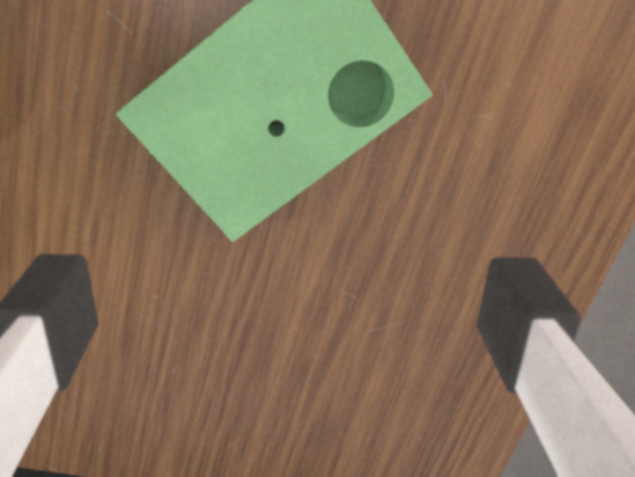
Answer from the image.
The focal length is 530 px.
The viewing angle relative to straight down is 26°.
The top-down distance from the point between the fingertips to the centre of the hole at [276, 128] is 3 mm.
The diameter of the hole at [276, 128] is 9 mm.
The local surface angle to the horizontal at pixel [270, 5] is 0°.
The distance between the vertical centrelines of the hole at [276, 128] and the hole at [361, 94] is 45 mm.
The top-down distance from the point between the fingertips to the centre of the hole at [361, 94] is 44 mm.
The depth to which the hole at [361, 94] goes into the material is 23 mm.
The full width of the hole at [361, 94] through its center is 33 mm.
